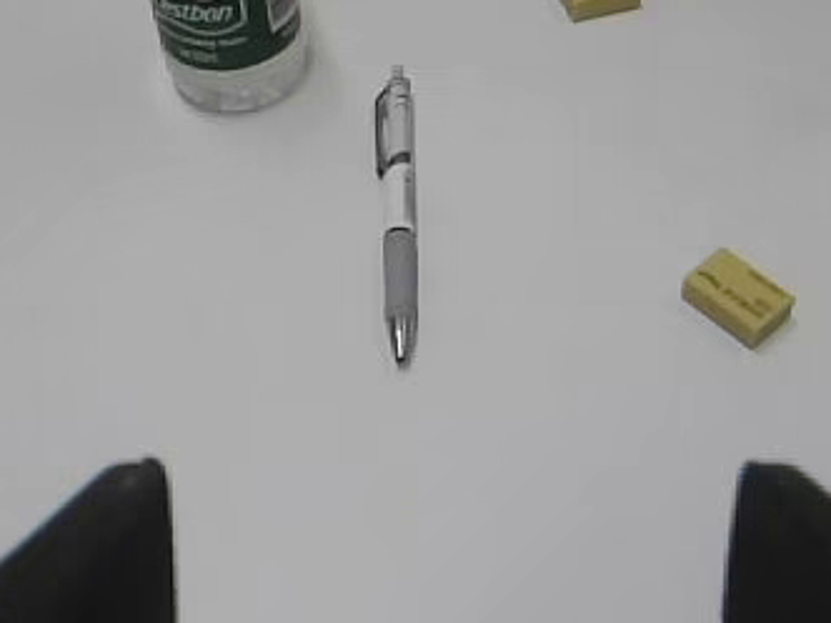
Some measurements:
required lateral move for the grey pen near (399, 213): Left
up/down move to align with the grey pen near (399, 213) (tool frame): 9.0 centimeters down
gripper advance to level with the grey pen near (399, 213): 32.8 centimeters
